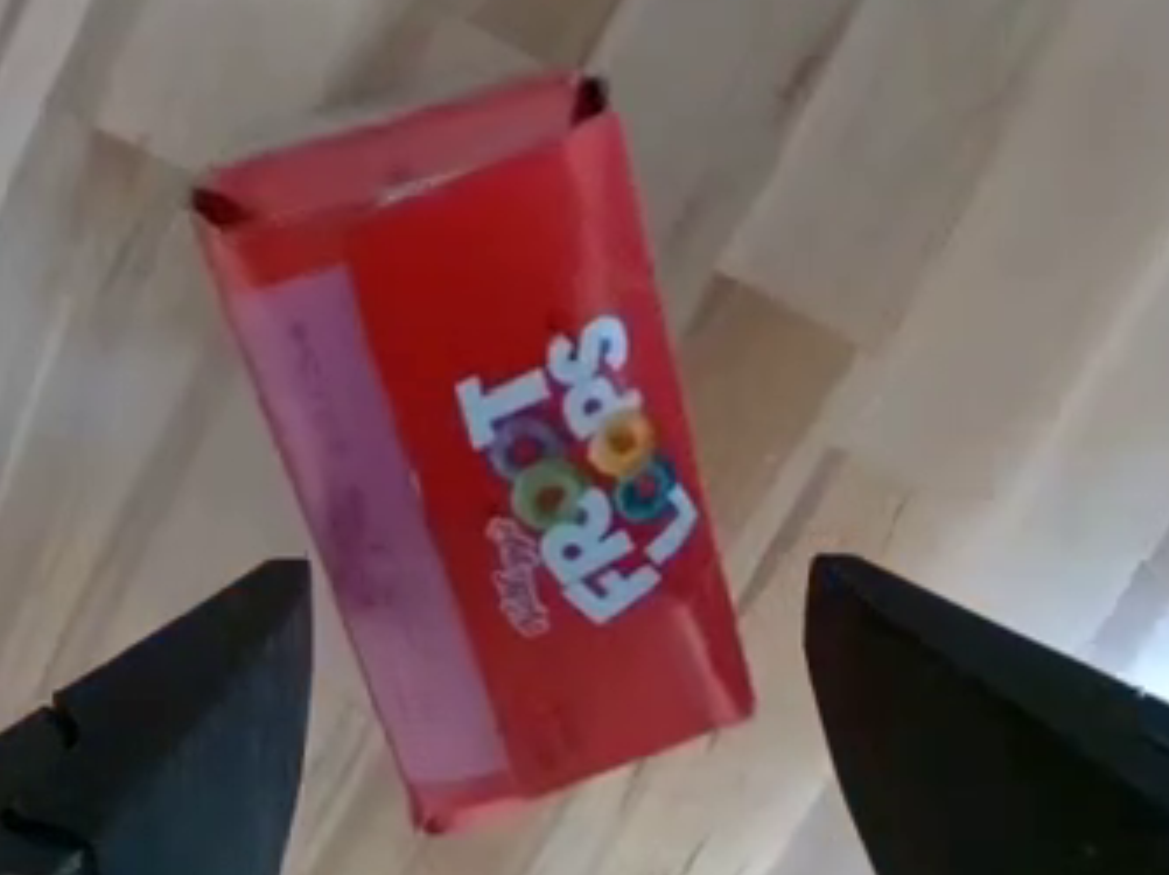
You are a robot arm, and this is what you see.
1. I'm about to grab the red box @ (425,246). How wide is it, in millimetres?
38 mm
2. Tell me the actual length of the red box @ (425,246). [millimetres]
69 mm
